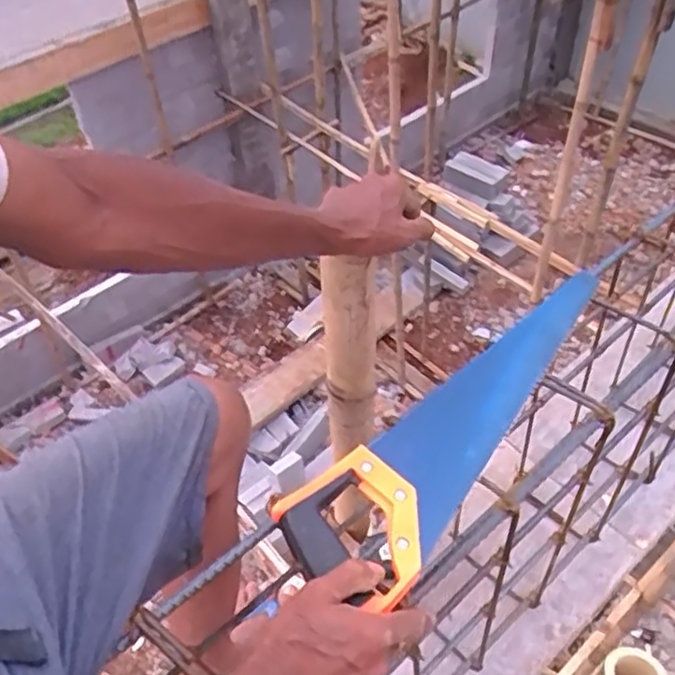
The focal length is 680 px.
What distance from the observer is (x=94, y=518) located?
54.7cm

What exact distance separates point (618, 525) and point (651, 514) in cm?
7.3

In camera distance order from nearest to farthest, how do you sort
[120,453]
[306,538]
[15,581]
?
[15,581] < [306,538] < [120,453]

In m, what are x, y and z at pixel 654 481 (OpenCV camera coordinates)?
(0.540, 0.244, 1.152)

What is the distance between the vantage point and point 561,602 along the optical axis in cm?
99.9

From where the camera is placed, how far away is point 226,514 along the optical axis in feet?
2.526

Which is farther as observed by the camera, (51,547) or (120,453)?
(120,453)

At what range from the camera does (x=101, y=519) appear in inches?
21.68

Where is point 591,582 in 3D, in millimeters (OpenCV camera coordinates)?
(383, 370, 1022)

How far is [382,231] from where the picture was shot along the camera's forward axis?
0.624 meters

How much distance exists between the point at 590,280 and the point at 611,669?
450mm

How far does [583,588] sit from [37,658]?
2.692 ft

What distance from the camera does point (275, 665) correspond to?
445mm

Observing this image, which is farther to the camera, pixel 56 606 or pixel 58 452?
pixel 58 452

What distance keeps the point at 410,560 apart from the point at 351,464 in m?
0.098

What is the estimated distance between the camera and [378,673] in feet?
1.551

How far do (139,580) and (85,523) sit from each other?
0.062 meters

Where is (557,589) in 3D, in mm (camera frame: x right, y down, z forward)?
(330, 377, 1015)

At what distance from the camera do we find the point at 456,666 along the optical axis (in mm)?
941

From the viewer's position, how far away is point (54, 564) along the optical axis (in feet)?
1.659

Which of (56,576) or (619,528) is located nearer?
(56,576)

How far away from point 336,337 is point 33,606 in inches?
16.34

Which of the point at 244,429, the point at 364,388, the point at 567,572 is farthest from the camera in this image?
the point at 567,572
